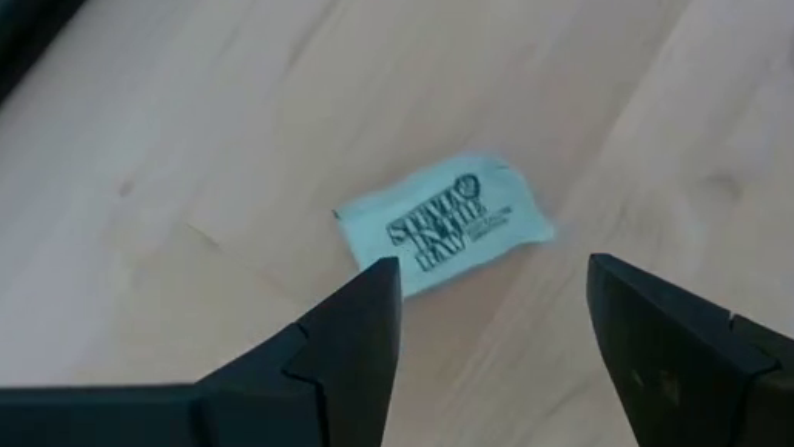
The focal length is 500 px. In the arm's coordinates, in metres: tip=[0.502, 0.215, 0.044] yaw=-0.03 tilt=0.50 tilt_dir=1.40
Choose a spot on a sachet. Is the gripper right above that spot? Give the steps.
Sachet: pixel (441, 224)
Going straight down, the gripper lands at: (471, 266)
Offset right in the picture ≈ -0.008 m
Offset up in the picture ≈ 0.013 m
Picture right, in the arm's axes = (cos(yaw), sin(yaw)) = (cos(-0.03), sin(-0.03)) = (1.000, -0.030)
Picture up, in the arm's axes = (-sin(yaw), cos(yaw)) = (0.030, 1.000)
Move = offset right × picture right + offset up × picture up = -0.008 × (1.000, -0.030) + 0.013 × (0.030, 1.000) = (-0.008, 0.013) m
New position = tip + move = (0.502, 0.215) + (-0.008, 0.013) = (0.494, 0.228) m
Distance to move = √((-0.008)² + 0.013²) = 0.015 m
Lined up (within 0.02 m)? 0.015 < 0.02, so yes
